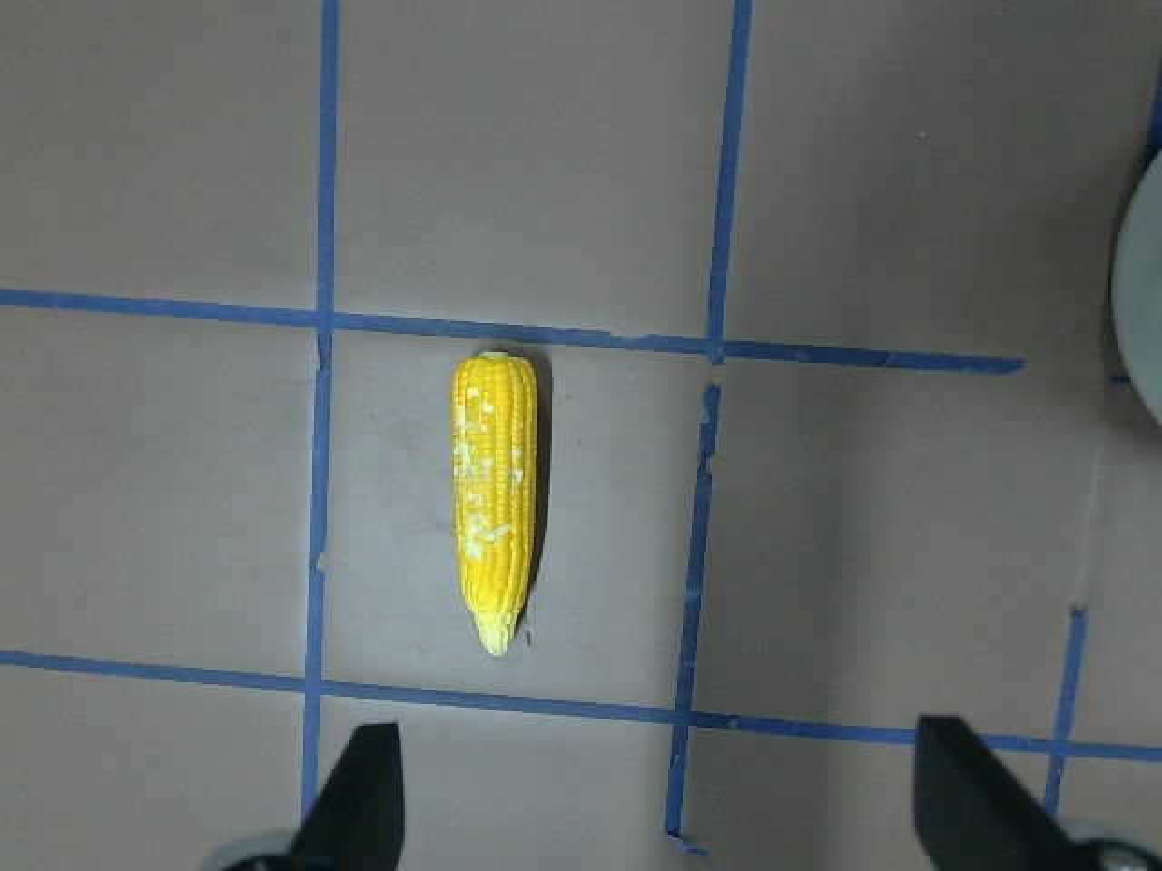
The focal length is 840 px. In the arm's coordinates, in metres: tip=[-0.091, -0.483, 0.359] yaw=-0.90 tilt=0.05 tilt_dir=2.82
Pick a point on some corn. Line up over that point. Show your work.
Corn: pixel (494, 389)
Where the gripper would land: (632, 450)
Error right in the picture ≈ -0.080 m
Error up in the picture ≈ 0.041 m
Picture right, in the arm's axes = (cos(yaw), sin(yaw)) = (cos(-0.90), sin(-0.90)) = (0.622, -0.783)
Picture up, in the arm's axes = (-sin(yaw), cos(yaw)) = (0.783, 0.622)
Move = error right × picture right + error up × picture up = -0.080 × (0.622, -0.783) + 0.041 × (0.783, 0.622) = (-0.018, 0.088) m
Target = tip + move = (-0.091, -0.483) + (-0.018, 0.088) = (-0.109, -0.395) m
Distance to move = √((-0.018)² + 0.088²) = 0.090 m
Lined up to begin with (within 0.02 m)? 0.090 ≥ 0.02, so no
